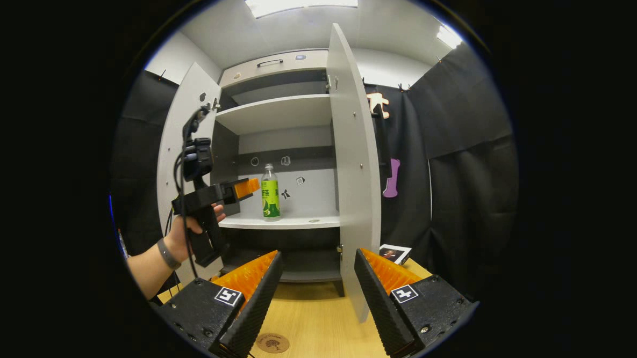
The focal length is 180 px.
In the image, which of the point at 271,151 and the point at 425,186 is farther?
the point at 425,186

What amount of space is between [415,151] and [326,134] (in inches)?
30.82

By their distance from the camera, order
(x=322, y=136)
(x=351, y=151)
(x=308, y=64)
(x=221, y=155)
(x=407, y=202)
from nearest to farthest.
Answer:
(x=351, y=151), (x=308, y=64), (x=221, y=155), (x=322, y=136), (x=407, y=202)

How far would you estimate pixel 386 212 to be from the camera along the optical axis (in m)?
1.078

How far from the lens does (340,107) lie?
0.367m

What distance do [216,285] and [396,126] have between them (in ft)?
4.264

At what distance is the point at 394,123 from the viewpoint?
1.085 m

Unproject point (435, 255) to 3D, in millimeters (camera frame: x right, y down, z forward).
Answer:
(967, 694, 1015)

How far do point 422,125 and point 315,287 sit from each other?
55.89 inches

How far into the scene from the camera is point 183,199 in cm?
19.3

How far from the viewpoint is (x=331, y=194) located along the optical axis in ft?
2.461

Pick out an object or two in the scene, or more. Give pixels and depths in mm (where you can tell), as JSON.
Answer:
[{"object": "wooden counter", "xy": [319, 328]}, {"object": "cabinet", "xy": [278, 111], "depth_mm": 578}, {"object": "round brown coaster", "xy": [272, 343]}]

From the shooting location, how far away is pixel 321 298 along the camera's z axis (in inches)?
19.66

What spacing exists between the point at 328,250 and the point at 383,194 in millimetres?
567

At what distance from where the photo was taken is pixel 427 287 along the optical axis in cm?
6.1

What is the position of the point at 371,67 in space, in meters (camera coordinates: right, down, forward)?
(0.489, -1.158, 1.180)

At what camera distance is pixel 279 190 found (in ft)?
2.530

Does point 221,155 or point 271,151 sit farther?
point 271,151
